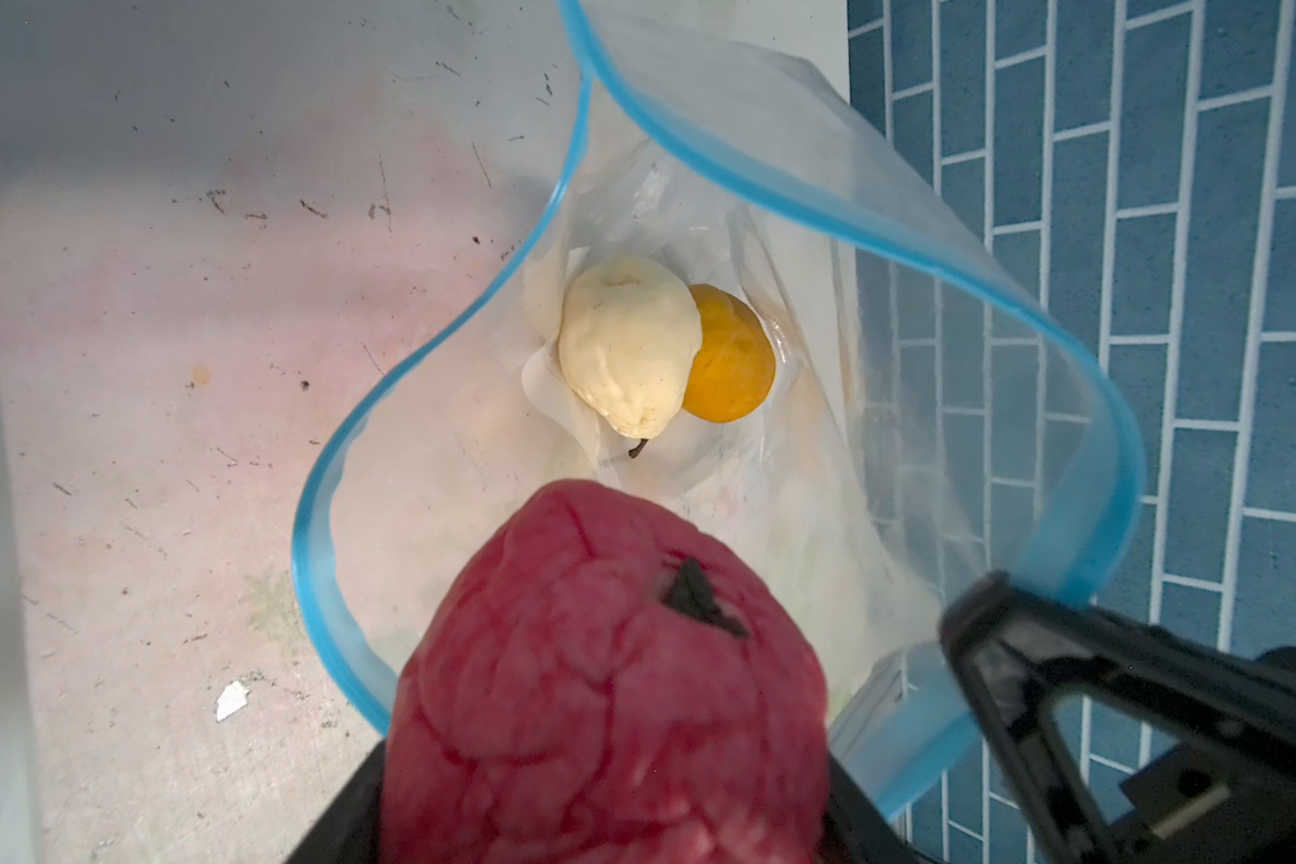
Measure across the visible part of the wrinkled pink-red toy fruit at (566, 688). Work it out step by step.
True span: about 5.4 cm
Opposite edges: (398, 688), (825, 688)
Span in pixels = 825 - 398 = 427 px
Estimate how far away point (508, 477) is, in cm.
28.7
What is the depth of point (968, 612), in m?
0.097
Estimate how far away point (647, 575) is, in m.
0.081
